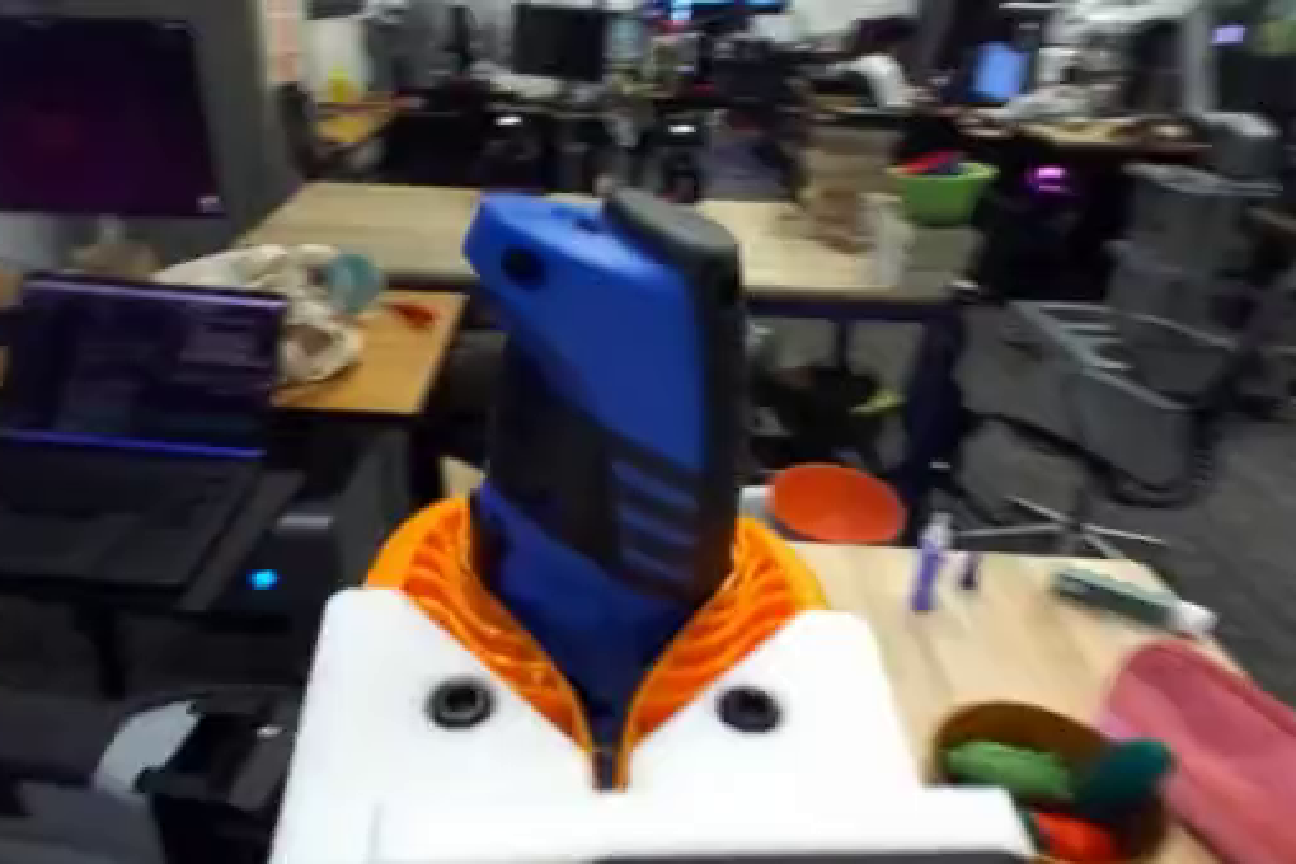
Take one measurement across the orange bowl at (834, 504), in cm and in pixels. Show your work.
True span ~ 15.1 cm
Edges: (772, 495), (903, 513)
Span in the image = sqrt((903 - 772)**2 + (513 - 495)**2) = 132 px
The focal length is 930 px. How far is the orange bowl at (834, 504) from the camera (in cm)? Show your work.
Depth = focal length * true span / span in the image = 930 * 15.1 / 132 = 106.4 cm
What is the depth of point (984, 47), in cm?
402.7
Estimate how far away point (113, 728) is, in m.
0.421
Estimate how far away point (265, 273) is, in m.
1.506
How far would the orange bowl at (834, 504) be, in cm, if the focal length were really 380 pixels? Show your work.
Depth = focal length * true span / span in the image = 380 * 15.1 / 132 = 43.5 cm
